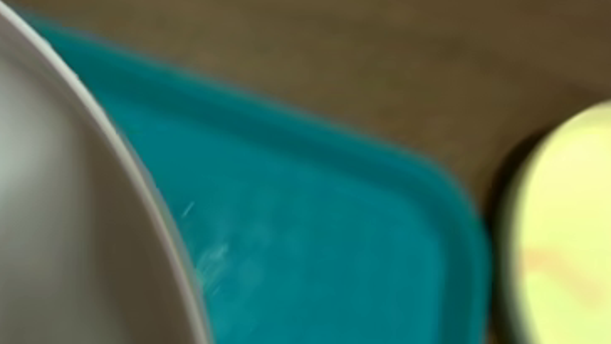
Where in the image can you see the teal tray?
(339,255)

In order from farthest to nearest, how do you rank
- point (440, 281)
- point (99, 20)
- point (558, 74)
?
point (558, 74) > point (440, 281) > point (99, 20)

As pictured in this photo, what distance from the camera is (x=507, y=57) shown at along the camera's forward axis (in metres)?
0.34

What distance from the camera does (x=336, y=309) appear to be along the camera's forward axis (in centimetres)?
24.6

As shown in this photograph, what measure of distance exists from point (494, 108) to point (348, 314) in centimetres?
15.1

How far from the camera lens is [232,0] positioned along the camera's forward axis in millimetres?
272

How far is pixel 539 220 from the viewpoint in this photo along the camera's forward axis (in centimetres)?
29.6

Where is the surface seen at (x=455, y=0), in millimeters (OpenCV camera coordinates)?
(83, -96, 335)

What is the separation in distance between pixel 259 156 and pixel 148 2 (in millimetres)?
89

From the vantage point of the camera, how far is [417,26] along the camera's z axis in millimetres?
318

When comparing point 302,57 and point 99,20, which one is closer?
point 99,20

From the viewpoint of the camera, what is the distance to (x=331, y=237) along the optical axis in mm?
255

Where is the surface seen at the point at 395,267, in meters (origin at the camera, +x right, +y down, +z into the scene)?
(0.042, 0.046, 0.265)

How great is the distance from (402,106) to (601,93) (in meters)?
0.14

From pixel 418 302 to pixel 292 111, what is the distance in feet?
0.36

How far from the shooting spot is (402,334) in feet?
0.84

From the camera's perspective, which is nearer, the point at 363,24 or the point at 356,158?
the point at 356,158

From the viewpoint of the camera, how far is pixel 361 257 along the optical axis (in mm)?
259
